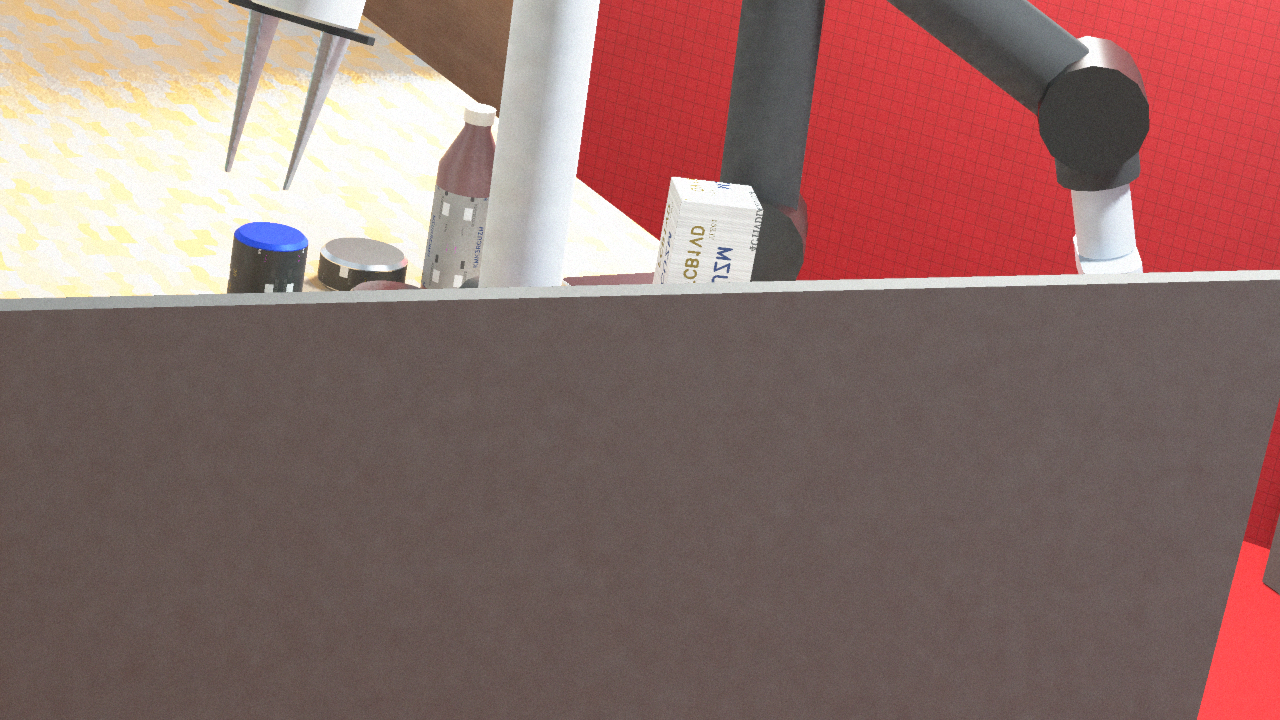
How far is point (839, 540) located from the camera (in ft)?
7.471

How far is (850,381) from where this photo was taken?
222.3 centimetres

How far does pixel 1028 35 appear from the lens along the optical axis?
2.740 metres

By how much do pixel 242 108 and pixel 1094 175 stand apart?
88.0 centimetres

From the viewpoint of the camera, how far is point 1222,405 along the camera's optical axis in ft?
7.899

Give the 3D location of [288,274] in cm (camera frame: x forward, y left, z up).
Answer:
(270.9, 30.9, 7.5)

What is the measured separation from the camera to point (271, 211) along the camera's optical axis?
315.0cm

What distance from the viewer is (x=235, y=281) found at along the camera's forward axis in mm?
2715

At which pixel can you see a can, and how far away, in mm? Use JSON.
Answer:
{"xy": [359, 263], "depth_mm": 2944}

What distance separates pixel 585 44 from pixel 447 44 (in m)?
1.451

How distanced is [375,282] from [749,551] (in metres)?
0.769

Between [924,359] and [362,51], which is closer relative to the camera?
[924,359]

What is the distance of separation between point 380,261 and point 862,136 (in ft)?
7.692

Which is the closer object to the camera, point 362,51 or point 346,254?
point 346,254

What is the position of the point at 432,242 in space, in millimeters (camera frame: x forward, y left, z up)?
(2954, 199, 113)

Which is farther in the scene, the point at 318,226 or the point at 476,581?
the point at 318,226

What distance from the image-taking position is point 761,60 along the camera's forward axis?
2.778 m

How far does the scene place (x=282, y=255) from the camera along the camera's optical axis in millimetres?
2698
